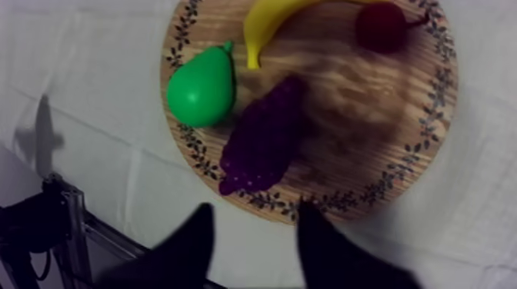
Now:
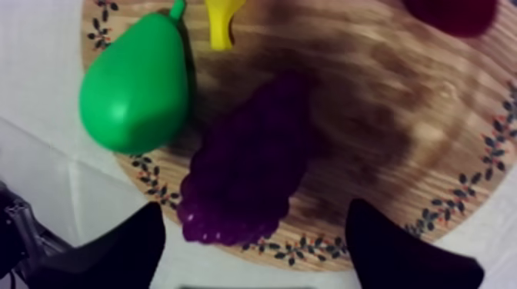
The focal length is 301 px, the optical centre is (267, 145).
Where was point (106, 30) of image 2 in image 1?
[180, 55]
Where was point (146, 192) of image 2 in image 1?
[194, 166]
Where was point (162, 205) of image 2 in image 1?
[205, 175]
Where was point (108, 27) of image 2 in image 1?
[181, 54]
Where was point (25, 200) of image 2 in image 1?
[79, 189]
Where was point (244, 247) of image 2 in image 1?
[260, 206]
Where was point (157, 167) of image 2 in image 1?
[205, 147]
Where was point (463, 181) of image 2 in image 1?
[408, 150]
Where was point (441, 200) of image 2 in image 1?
[394, 164]
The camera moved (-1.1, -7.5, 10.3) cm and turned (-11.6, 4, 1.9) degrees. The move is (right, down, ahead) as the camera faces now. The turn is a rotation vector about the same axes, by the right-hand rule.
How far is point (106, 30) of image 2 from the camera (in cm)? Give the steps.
In image 1: (180, 55)
Lens distortion: too large to triangulate
Depth by eye ≈ 17.4 cm
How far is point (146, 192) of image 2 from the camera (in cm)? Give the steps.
In image 1: (194, 166)
Lens distortion: too large to triangulate
Depth by eye ≈ 21.5 cm
